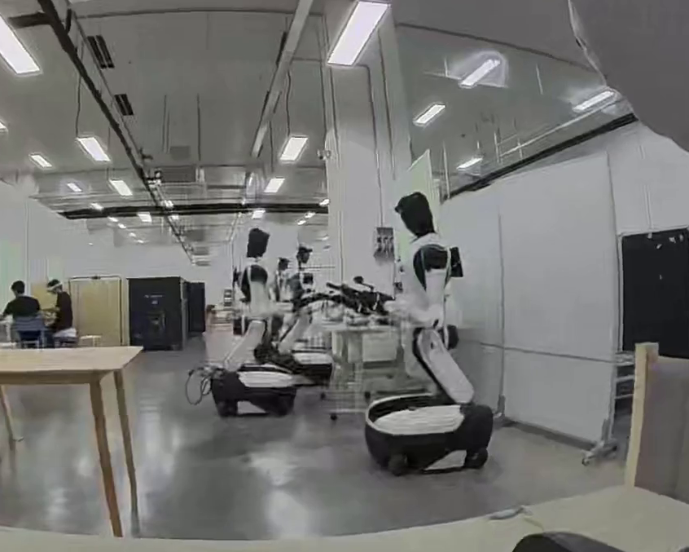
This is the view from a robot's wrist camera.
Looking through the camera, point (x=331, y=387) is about 4.80 m away.
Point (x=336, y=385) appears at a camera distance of 4.78 m.
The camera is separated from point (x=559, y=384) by 2.85 m.
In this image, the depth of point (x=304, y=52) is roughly 6.75 m.
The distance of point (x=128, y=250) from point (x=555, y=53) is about 8.44 m.
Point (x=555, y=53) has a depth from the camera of 7.24 m.
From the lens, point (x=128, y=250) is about 7.65 m away.
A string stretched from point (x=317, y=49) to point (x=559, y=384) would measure 5.99 m.
